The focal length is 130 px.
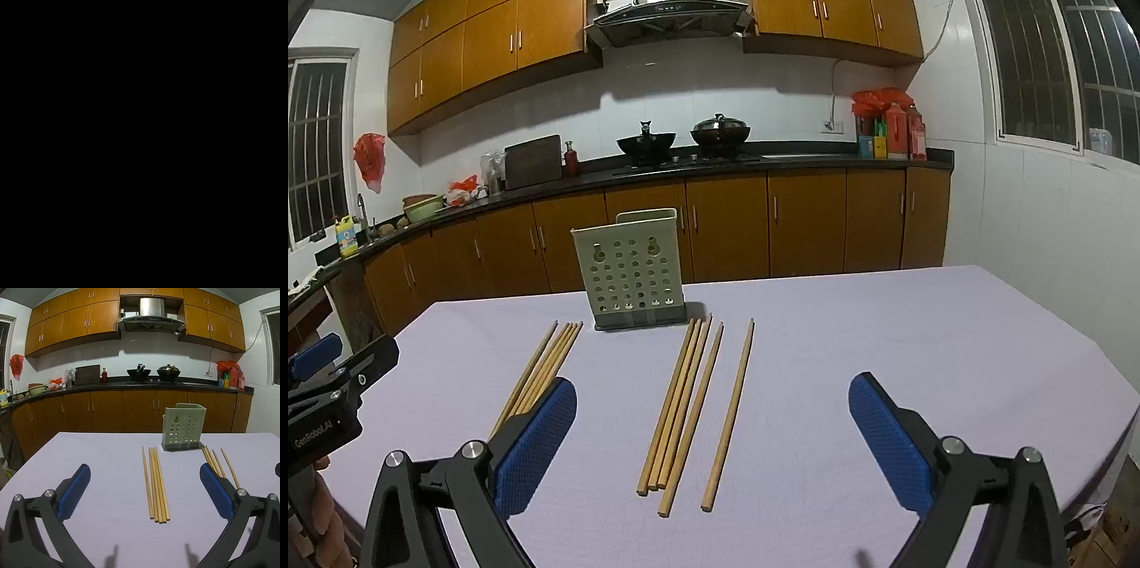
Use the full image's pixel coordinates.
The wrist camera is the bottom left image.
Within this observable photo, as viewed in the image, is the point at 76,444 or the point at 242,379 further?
the point at 242,379

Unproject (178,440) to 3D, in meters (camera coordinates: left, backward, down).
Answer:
(-0.128, -0.423, 0.042)

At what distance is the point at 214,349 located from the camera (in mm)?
1759

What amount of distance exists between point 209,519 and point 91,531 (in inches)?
8.75

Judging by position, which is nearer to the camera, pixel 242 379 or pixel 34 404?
pixel 34 404

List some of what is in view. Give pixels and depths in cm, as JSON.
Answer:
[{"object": "table", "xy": [107, 451], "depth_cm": 43.2}, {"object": "hob", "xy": [155, 382], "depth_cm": 159.8}]

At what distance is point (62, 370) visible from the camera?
1.839 meters

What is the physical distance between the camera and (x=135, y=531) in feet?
0.593

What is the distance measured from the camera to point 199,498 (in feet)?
0.793

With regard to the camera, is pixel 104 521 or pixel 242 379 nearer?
pixel 104 521

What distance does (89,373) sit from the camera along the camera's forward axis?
1.844m

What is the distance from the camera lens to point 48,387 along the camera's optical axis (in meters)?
1.816

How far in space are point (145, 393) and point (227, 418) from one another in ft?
4.081

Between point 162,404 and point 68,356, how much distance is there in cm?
176.4

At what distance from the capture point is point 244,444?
442 millimetres

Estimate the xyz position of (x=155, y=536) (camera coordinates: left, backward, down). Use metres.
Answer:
(-0.023, -0.171, 0.185)

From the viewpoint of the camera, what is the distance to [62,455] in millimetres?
399

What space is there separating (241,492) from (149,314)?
203.5 centimetres
